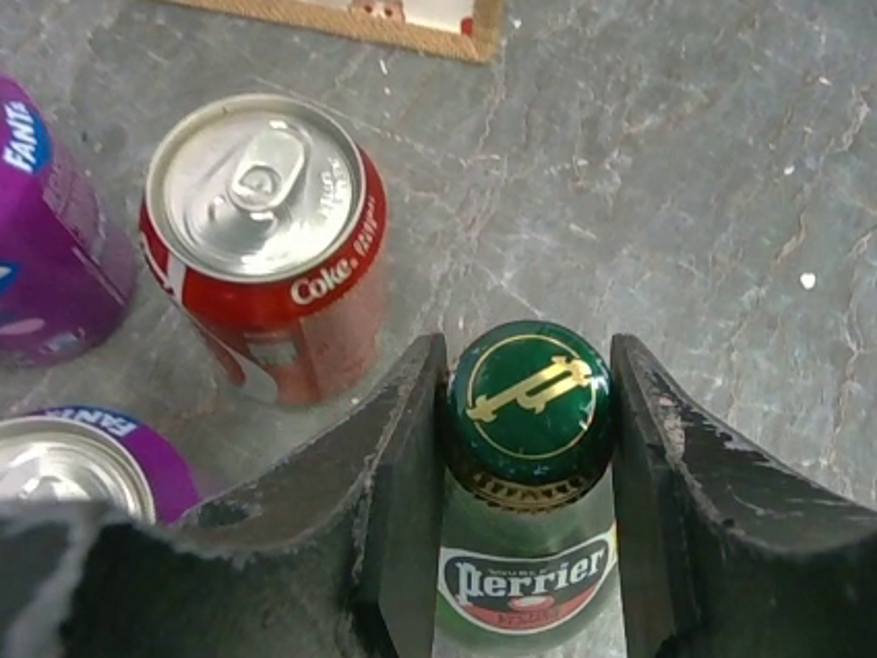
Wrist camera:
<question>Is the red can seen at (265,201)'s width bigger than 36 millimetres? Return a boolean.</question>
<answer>true</answer>
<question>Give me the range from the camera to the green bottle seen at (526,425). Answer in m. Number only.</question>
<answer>0.116</answer>
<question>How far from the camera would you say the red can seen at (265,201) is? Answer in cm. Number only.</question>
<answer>20.5</answer>
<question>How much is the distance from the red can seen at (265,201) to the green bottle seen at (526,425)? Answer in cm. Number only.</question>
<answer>11.9</answer>
